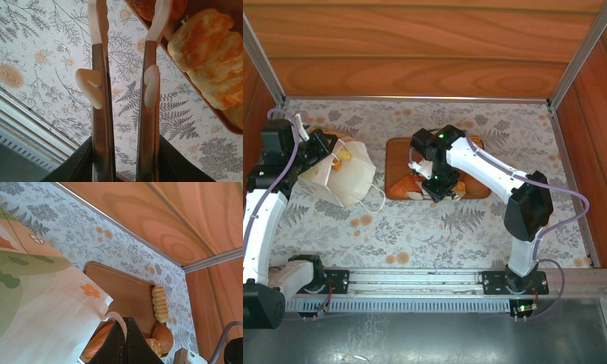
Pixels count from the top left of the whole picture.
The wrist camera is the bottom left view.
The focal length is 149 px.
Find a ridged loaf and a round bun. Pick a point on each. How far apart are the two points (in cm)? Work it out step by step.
Ridged loaf: at (160, 303), depth ≈ 56.9 cm
Round bun: at (163, 337), depth ≈ 50.4 cm
Offset across the image ≈ 10.4 cm
Depth offset = 56.9 - 50.4 = 6.5 cm
Distance = √(offset across the image² + depth offset²) = √(10.4² + 6.5²) = 12.3 cm
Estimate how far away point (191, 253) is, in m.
0.846
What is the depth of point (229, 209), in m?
0.566
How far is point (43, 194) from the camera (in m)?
0.402
